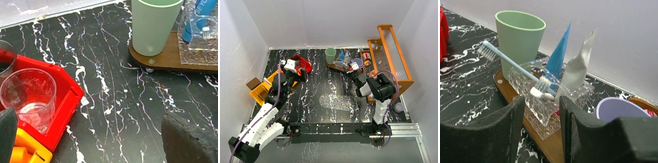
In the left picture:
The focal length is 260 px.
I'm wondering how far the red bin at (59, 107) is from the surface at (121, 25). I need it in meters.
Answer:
My estimate is 0.272 meters.
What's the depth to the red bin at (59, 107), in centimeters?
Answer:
The depth is 42.2 centimeters.
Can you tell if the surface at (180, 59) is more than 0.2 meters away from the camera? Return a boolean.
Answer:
true
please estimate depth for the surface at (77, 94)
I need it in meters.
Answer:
The camera is 0.447 meters from the surface at (77, 94).
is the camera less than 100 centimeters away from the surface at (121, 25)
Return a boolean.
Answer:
true
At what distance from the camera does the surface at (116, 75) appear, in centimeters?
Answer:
52.0 centimeters or so.
